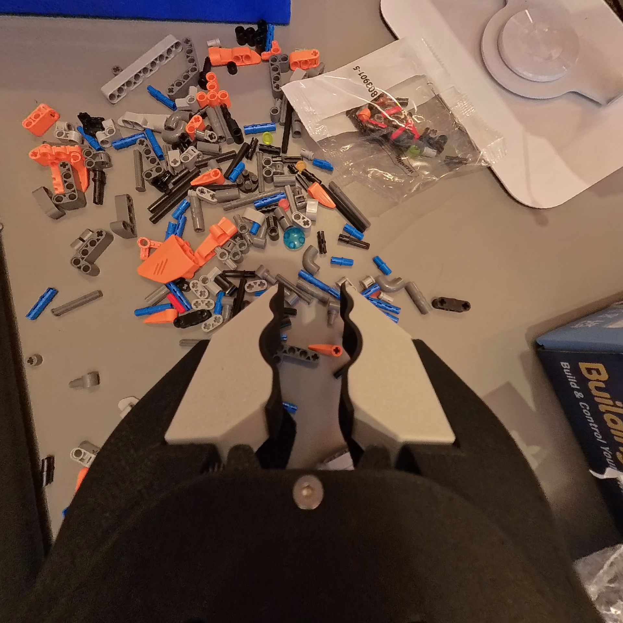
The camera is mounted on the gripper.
measured distance the surface at (3, 507) to the surface at (231, 70):
0.324 m
depth separation the surface at (268, 422) to the surface at (258, 183):
0.120 m
closer to camera (the surface at (231, 70) vs the surface at (3, 507)):
the surface at (3, 507)
the surface at (606, 569) vs the surface at (592, 387) farther:
the surface at (592, 387)
